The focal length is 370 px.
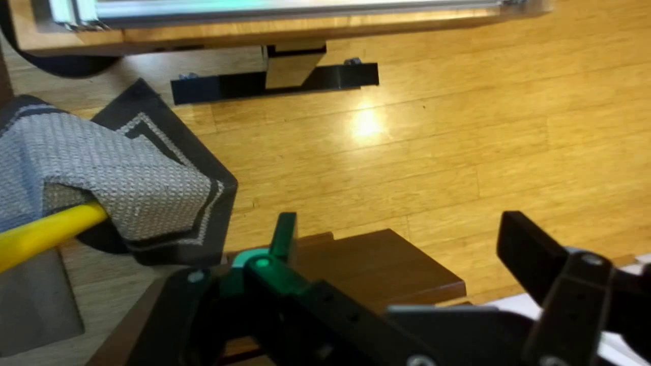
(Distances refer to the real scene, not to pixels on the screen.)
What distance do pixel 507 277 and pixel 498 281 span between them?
0.043 meters

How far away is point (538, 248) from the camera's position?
0.442 ft

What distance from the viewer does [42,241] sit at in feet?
2.399

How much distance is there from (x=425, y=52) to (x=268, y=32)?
1049 mm

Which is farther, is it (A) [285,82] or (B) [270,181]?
(B) [270,181]

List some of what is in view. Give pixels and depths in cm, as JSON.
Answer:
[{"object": "yellow pole", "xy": [50, 231], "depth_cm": 76.4}, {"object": "brown panel", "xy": [372, 269], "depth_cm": 42.3}]

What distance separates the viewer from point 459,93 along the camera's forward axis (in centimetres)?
137.3

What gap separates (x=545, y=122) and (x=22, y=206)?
5.800ft

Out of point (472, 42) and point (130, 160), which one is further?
point (472, 42)

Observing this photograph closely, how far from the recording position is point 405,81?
52.37 inches

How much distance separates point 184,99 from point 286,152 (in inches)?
14.49

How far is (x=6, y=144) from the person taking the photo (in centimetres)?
101.3

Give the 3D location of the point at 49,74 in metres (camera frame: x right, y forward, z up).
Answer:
(-0.836, 1.123, 0.330)

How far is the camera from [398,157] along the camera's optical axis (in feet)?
4.497

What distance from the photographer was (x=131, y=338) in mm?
360

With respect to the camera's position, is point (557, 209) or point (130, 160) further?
point (557, 209)

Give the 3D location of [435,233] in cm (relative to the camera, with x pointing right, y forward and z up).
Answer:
(41.9, 144.8, -19.1)

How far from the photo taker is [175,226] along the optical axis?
3.861 feet
